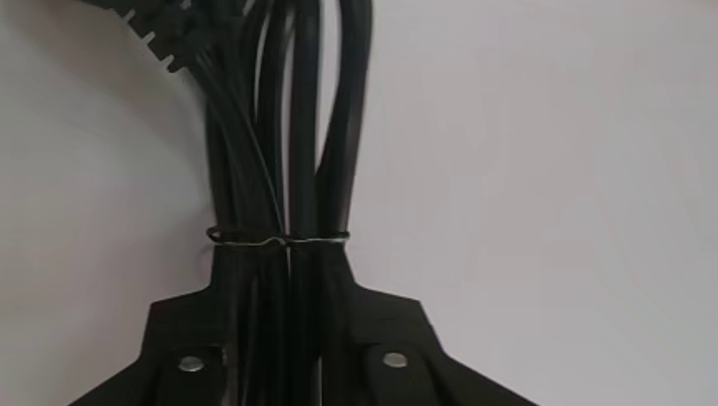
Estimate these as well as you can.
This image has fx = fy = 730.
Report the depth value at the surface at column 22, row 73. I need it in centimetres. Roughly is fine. The z-distance from the camera to the surface at column 22, row 73 is 16 centimetres.
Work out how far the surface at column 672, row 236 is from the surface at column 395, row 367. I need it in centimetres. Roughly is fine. The distance of the surface at column 672, row 236 from the surface at column 395, row 367 is about 21 centimetres.
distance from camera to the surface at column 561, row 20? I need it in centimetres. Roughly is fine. The camera is separated from the surface at column 561, row 20 by 27 centimetres.
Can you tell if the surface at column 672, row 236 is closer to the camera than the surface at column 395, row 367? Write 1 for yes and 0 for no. 0
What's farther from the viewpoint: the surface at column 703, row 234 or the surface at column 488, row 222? Looking at the surface at column 703, row 234 and the surface at column 488, row 222, the one further back is the surface at column 703, row 234.
